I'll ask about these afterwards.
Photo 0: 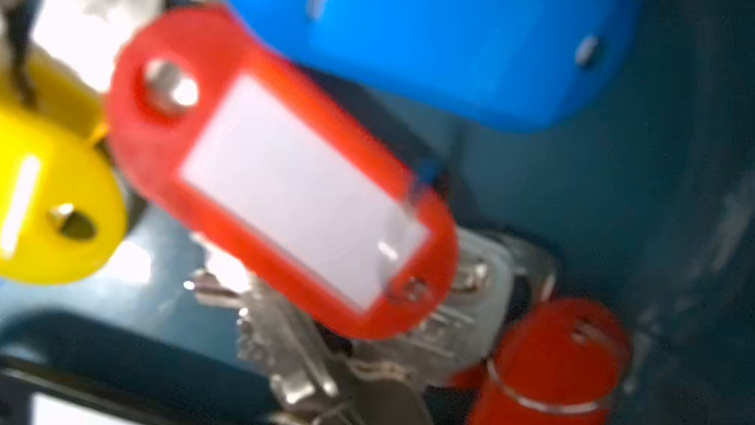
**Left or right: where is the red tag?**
Left

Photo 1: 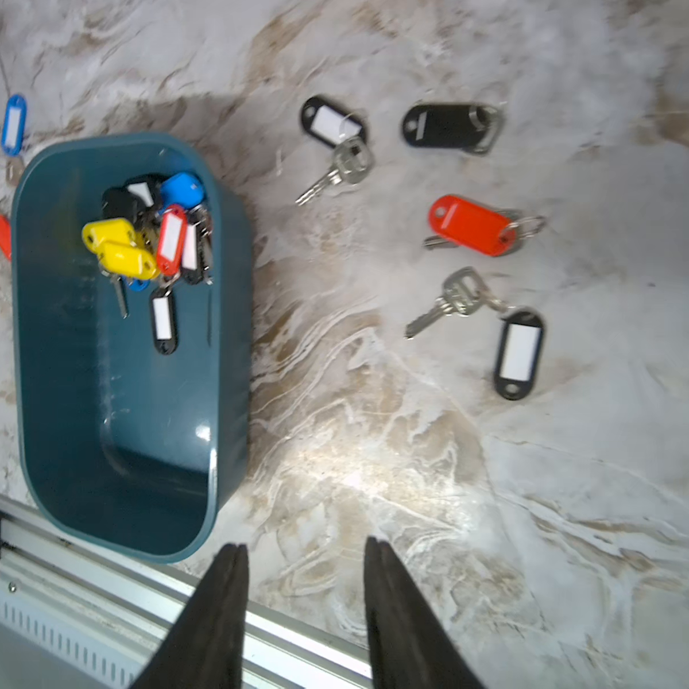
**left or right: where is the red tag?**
Right

